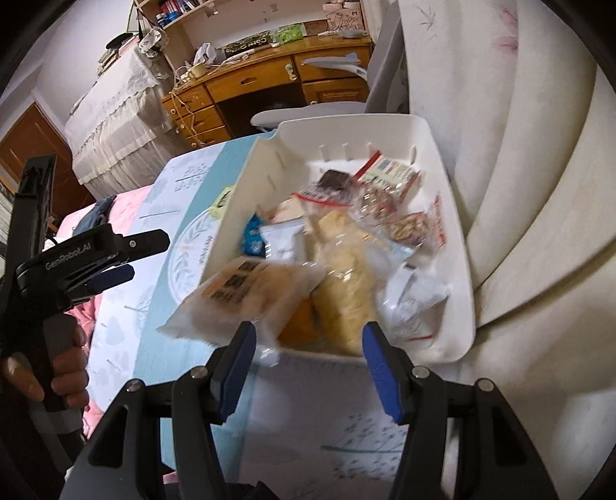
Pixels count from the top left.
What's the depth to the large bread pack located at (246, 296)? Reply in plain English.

The camera is 16.7 cm from the large bread pack located at (246, 296).

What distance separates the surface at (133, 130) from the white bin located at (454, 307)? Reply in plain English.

Straight line: 173.1 cm.

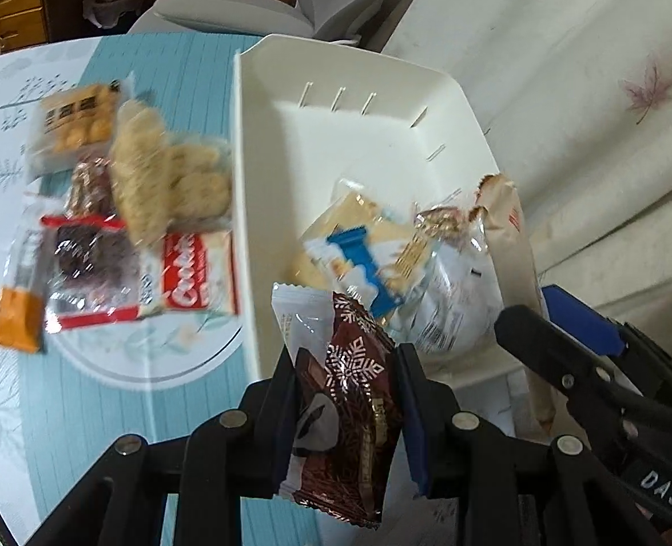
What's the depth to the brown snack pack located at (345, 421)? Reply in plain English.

The camera is 9.8 cm from the brown snack pack located at (345, 421).

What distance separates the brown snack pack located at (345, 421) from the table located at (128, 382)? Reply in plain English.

Straight line: 19.7 cm.

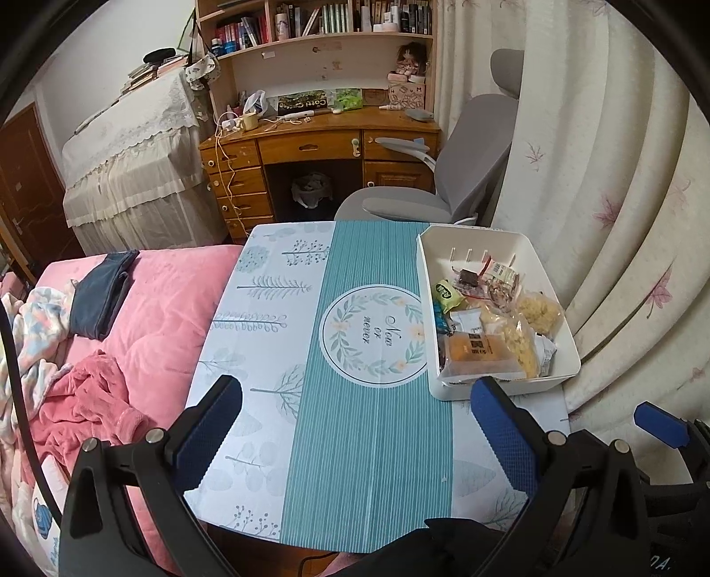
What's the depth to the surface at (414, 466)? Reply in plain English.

The camera is 32.1 cm from the surface at (414, 466).

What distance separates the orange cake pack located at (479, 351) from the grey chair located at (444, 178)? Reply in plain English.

Straight line: 77.5 cm.

